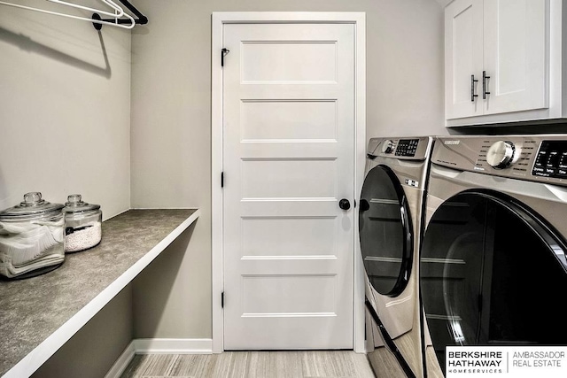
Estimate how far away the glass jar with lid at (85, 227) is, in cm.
127.2
